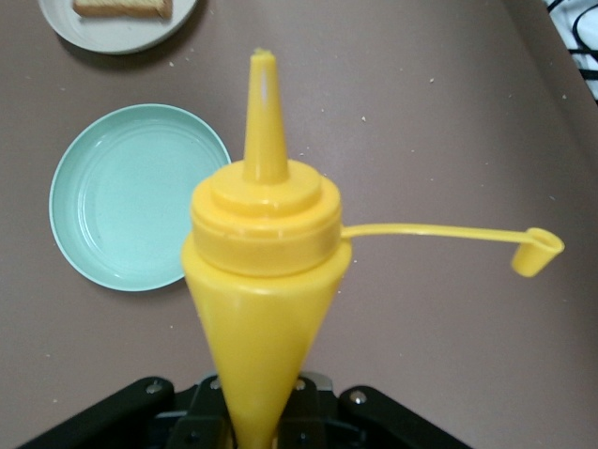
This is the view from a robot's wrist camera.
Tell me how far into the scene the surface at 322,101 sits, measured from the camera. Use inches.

15.9 inches

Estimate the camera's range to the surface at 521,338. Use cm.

34.5 centimetres

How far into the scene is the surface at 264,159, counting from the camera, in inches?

3.1 inches

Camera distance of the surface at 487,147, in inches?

15.0 inches

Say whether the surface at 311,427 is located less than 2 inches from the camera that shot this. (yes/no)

No

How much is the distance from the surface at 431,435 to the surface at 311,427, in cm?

3.2 centimetres

